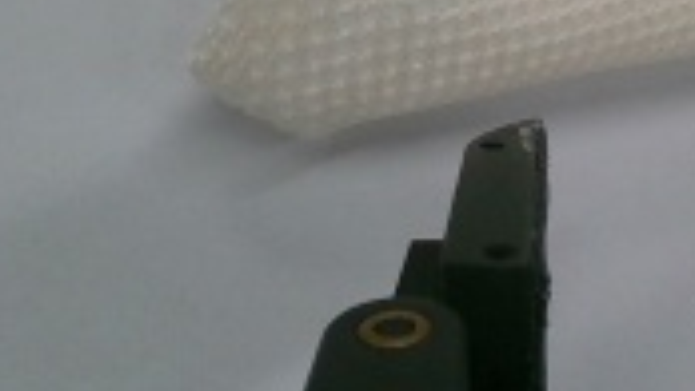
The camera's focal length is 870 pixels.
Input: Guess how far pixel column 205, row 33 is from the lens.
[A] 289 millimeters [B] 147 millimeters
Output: B
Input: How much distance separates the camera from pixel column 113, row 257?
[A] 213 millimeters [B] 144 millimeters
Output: B
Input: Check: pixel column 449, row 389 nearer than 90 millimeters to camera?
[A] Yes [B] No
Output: A
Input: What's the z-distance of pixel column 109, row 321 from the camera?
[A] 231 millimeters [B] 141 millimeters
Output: B
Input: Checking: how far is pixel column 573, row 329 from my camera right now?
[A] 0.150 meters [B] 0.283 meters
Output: A
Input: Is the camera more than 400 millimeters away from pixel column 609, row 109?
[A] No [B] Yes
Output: A
